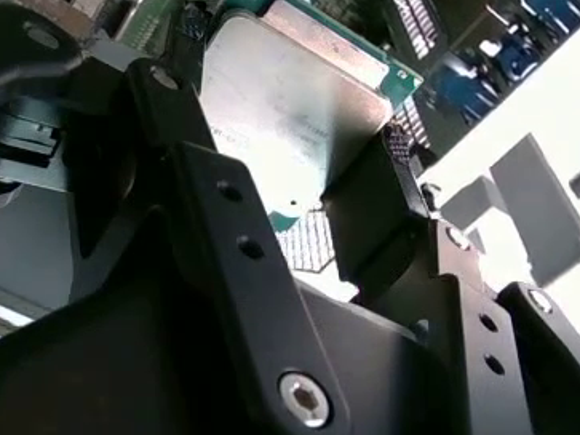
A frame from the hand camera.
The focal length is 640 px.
Query: Tell me how far it is between the surface at (112, 347) and the cpu seen at (285, 117).
Result: approx. 0.090m
Query: the camera and the cpu seen at (285, 117) more than 0.3m apart? (Y/N)
Result: N
Query: Report the depth value at the surface at (77, 325).
Result: approx. 0.071m
Query: Where along the depth axis is the surface at (429, 347), counting from the camera?
Result: approx. 0.104m
Query: The surface at (206, 39): less than 0.2m from camera? (Y/N)
Result: Y
Query: Say the depth of the surface at (0, 115).
Result: approx. 0.100m
